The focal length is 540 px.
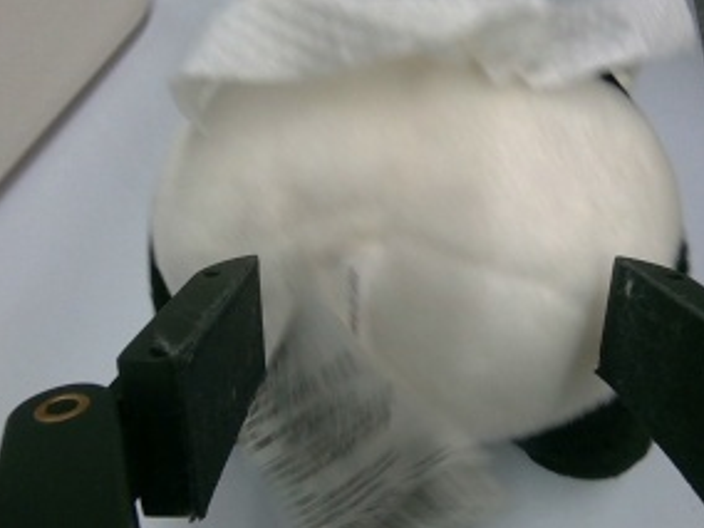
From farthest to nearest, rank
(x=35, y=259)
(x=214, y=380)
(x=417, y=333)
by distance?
(x=35, y=259) → (x=417, y=333) → (x=214, y=380)

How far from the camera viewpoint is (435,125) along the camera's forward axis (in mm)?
118

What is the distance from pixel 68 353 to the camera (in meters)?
0.231

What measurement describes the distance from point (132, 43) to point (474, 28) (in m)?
0.256

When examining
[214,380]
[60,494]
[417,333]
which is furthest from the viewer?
[417,333]

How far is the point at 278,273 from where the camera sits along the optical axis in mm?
100

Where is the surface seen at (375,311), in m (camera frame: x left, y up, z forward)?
(-0.005, -0.009, 0.106)

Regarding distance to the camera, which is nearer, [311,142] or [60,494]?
[60,494]

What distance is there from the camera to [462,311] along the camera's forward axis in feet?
0.339

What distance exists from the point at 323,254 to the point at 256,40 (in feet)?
0.136

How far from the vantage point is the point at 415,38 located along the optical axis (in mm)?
105

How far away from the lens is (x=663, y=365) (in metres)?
0.074

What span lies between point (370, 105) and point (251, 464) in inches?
5.61

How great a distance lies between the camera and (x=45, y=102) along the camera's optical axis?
0.271 metres

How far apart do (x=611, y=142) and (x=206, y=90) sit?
0.079 meters

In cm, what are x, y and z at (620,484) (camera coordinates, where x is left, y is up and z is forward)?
(-9.4, -7.7, 18.2)

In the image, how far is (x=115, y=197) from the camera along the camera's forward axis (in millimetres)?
263

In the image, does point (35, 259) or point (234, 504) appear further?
point (35, 259)

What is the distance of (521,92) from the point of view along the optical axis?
117mm

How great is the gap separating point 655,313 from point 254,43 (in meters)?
0.080

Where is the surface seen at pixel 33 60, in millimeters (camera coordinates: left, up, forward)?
(147, 95, 257)

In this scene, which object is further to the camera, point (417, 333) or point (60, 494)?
point (417, 333)

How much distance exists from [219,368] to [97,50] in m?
0.272
